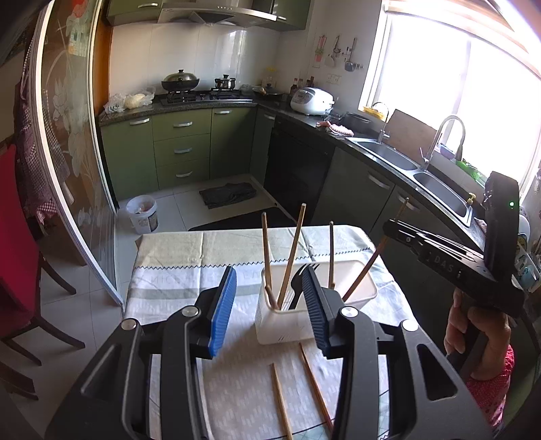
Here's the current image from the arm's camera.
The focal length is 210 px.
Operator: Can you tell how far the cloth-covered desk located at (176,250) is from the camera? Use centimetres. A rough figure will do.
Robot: approximately 42 cm
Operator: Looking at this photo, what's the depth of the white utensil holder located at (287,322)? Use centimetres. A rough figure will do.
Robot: approximately 22 cm
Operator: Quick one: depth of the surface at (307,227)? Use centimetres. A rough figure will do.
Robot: approximately 54 cm
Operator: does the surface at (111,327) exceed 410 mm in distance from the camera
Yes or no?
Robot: yes
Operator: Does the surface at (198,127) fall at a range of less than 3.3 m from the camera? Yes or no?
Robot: yes
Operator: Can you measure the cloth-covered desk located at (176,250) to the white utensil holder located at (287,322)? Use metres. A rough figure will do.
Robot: approximately 0.30 m
